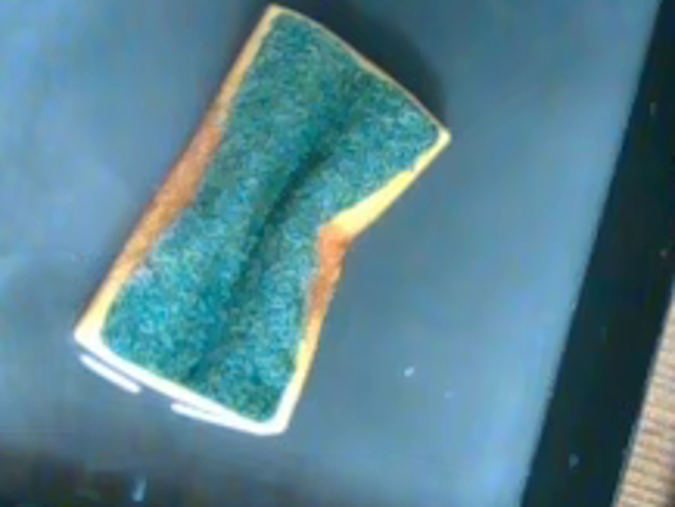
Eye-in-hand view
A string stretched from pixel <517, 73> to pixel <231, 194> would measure 3.6in.
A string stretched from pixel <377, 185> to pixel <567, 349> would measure 3.1in.
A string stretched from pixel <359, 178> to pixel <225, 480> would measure 3.4in.
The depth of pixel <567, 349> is 11.0in.
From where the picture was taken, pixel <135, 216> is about 10.4in away.
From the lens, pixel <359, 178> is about 9.5in away.
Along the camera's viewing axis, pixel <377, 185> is 9.6in out.
